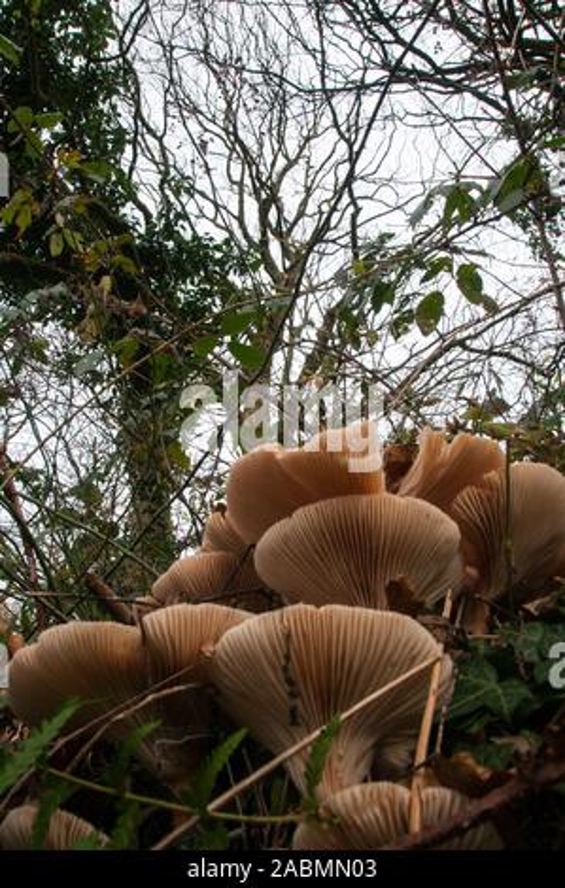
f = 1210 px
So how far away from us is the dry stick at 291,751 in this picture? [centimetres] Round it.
47 centimetres
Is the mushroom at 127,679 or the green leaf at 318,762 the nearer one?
The green leaf
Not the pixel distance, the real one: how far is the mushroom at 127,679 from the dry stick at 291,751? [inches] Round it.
4 inches
